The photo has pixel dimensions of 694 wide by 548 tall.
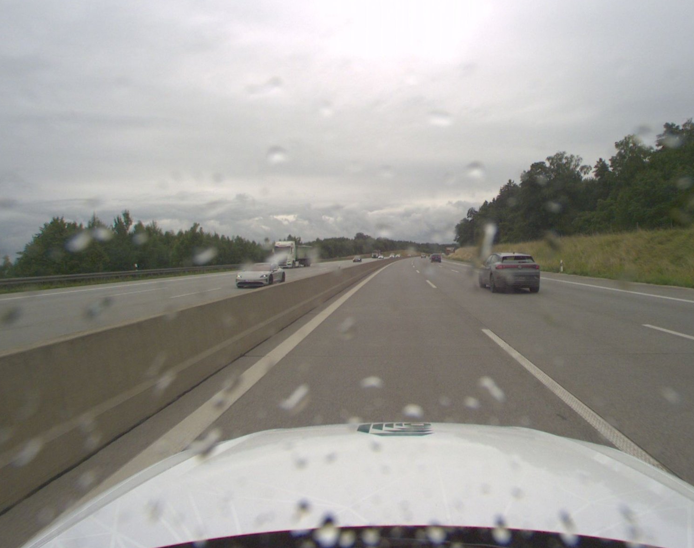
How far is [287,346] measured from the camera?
25.5 ft

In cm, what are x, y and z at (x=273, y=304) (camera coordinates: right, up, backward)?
(-146, -62, -946)

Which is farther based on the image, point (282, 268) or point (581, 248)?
point (581, 248)

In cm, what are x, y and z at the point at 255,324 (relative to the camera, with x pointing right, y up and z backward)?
(-158, -87, -821)

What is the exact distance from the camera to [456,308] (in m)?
12.3

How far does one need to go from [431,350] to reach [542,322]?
3.86m

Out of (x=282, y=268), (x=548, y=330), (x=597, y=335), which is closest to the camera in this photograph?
(x=597, y=335)

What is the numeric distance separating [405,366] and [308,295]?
7.29m

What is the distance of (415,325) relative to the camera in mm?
9632

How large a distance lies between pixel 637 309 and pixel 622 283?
457 inches

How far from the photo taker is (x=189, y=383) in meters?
5.44

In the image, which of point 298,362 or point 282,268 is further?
point 282,268

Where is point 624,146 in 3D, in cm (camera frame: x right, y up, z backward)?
(4938, 2213, -7457)

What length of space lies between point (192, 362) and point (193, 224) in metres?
59.2

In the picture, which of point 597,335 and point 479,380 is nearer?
point 479,380

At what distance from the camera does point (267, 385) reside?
545cm

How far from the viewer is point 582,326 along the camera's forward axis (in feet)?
29.6

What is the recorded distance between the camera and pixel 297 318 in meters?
11.2

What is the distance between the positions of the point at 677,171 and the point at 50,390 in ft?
192

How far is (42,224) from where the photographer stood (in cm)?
3996

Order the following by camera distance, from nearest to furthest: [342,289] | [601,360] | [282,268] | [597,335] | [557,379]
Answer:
[557,379]
[601,360]
[597,335]
[342,289]
[282,268]

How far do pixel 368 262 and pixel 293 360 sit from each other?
33.6 meters

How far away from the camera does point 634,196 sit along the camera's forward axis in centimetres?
4904
